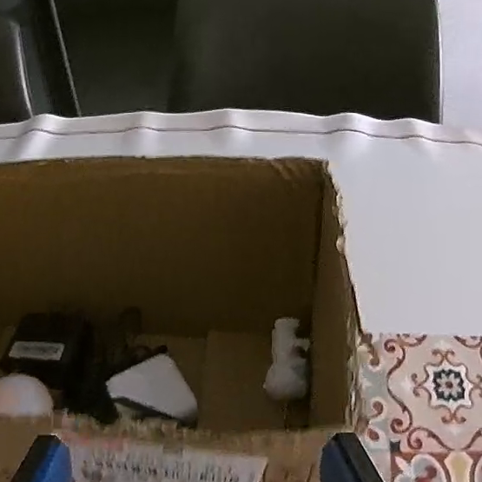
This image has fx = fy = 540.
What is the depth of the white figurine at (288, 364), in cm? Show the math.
Real span ≈ 5.4 cm
Edges: (283, 402), (296, 319)
Apparent span = √((296 - 283)² + (402 - 319)²) = 84 px
Distance from the camera = focal length × real span / apparent span = 540 × 5.4 / 84 = 34.7 cm
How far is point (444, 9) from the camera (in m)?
1.117
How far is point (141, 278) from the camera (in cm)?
32.9
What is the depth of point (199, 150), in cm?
52.7
